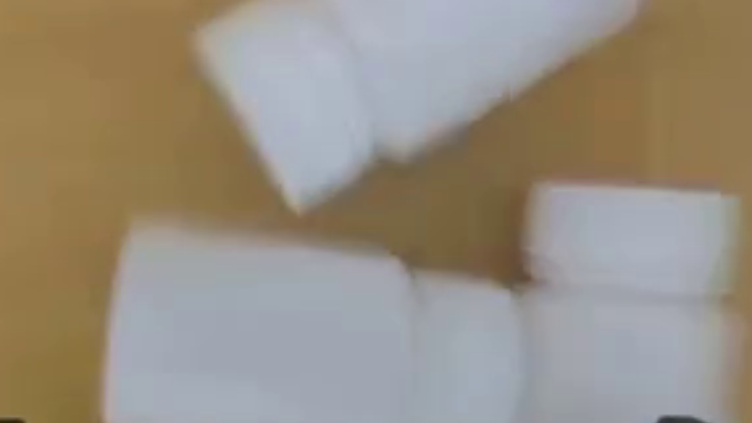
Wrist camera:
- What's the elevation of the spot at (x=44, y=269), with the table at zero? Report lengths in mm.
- Its height is 0 mm.
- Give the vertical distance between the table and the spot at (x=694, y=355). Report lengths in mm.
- Its height is 40 mm.
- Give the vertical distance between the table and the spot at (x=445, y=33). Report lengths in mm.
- It's 45 mm up.
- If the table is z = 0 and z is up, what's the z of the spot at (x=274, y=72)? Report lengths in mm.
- It's 41 mm up.
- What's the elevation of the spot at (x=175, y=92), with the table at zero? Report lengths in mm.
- Its height is 0 mm.
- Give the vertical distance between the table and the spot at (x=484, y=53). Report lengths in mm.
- Its height is 42 mm.
